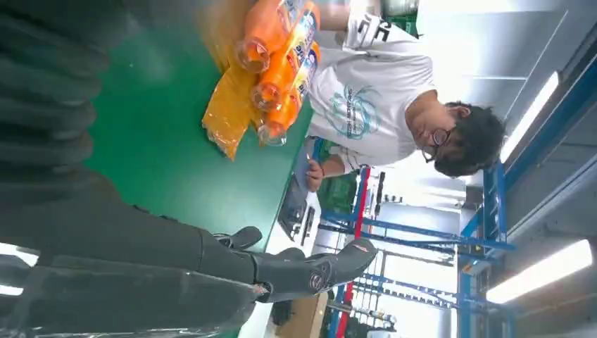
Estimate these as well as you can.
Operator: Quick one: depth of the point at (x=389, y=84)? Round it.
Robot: 100 cm
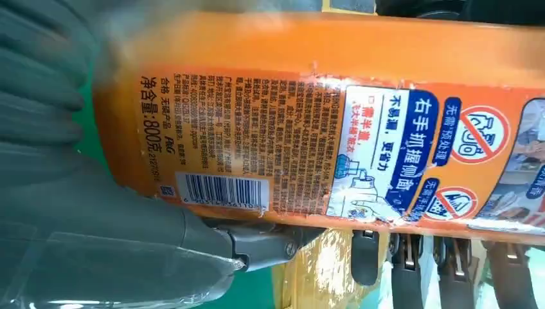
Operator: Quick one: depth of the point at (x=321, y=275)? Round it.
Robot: 42 cm
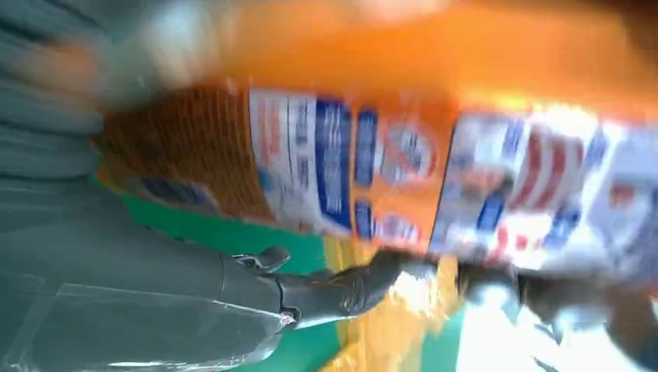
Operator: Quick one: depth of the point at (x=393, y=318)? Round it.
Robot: 45 cm
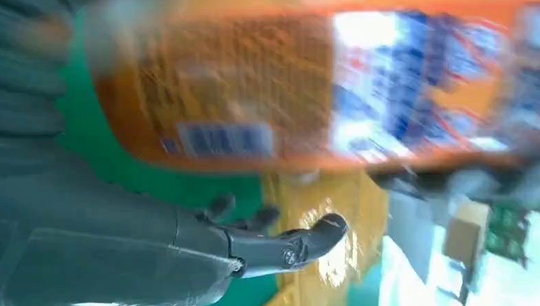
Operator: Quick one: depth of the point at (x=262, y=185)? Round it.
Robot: 32 cm
